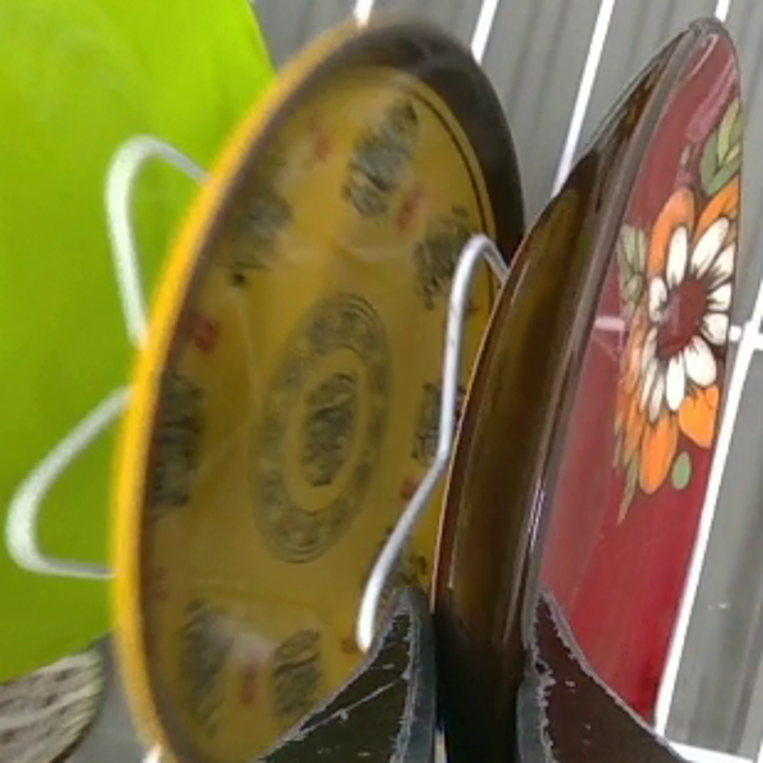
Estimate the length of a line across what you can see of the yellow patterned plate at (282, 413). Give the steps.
Actual span ≈ 12.7 cm
Edges: (155, 745), (428, 27)
Span in the image = √((428 - 155)² + (745 - 27)²) = 768 px
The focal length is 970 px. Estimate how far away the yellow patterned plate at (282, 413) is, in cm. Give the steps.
Distance from the camera = focal length × actual span / span in the image = 970 × 12.7 / 768 = 16.0 cm
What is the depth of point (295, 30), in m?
0.257
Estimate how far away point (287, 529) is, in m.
0.175
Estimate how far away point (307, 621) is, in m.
0.184
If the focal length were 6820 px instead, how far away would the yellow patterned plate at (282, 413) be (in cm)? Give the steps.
Distance from the camera = focal length × actual span / span in the image = 6820 × 12.7 / 768 = 112.8 cm
